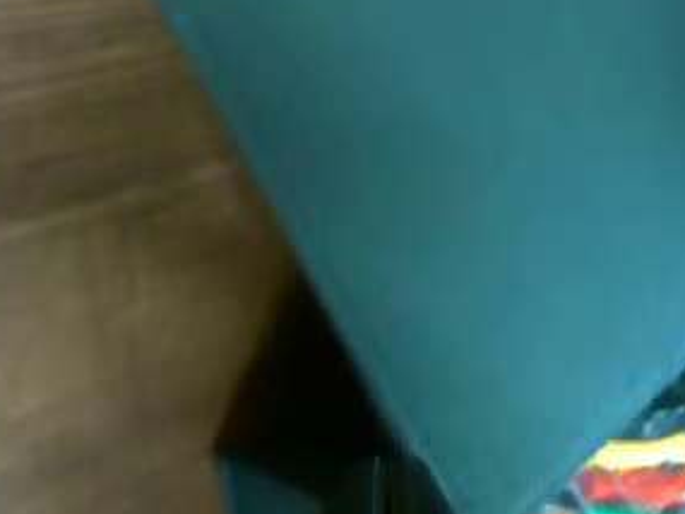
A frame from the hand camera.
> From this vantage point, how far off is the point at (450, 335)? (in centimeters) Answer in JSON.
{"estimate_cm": 13.4}
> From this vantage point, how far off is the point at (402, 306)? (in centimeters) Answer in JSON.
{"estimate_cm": 13.3}
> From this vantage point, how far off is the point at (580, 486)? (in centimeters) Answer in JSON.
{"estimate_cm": 23.7}
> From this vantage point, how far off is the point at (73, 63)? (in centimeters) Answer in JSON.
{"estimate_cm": 16.3}
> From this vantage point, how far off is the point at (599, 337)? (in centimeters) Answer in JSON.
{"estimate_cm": 15.1}
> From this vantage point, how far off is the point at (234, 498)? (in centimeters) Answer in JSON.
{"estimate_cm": 19.3}
